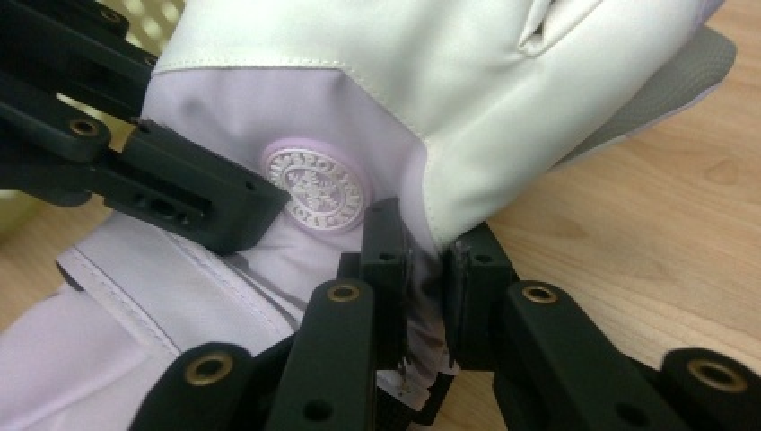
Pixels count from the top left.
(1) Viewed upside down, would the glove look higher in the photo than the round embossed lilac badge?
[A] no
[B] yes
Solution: A
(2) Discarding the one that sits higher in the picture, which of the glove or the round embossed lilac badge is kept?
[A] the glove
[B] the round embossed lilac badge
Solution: B
